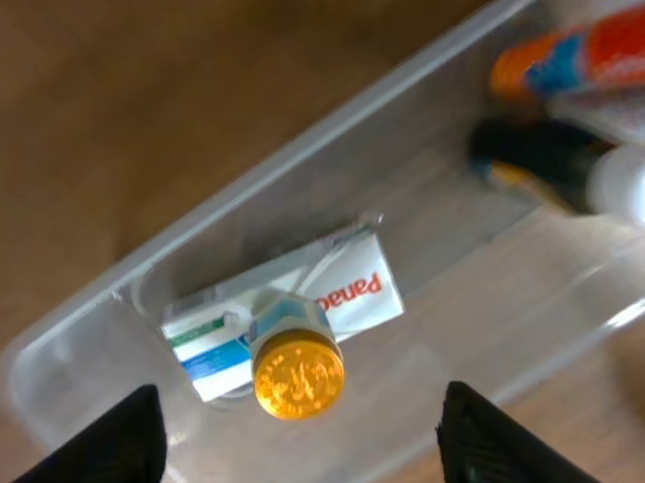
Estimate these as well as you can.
1. Can you tell how far the spot at (86, 159) is from the camera in centimetres?
25
2. Please tell me the depth of the spot at (420, 47) as seen from the camera. [centimetres]
25
3. Give the depth of the spot at (268, 149) relative to the camera. [centimetres]
26
4. Find the distance between the spot at (147, 95) and the camera. [centimetres]
24
5. What depth does the camera see the spot at (347, 262) at in centimetres?
25
6. How far are the spot at (86, 159) and the spot at (347, 262) from each other in centimetres?
15
7. What's the depth of the spot at (172, 201) in this frame in centimetres?
26
8. What is the distance between the spot at (268, 149) and the spot at (420, 47), measured point to point in centimetres?
10
